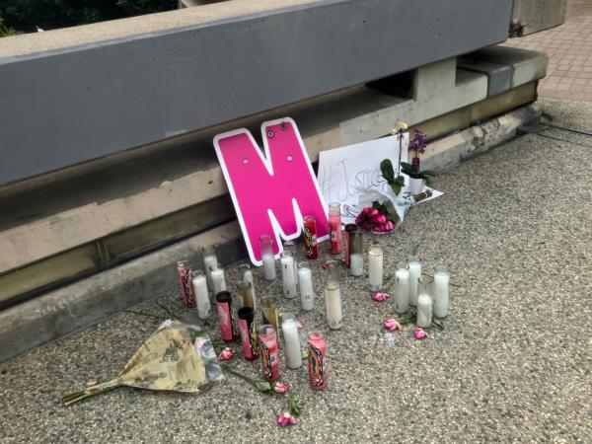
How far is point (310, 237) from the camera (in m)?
3.365
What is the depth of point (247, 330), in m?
2.582
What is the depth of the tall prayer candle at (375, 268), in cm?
303.3
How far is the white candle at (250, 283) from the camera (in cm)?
293.2
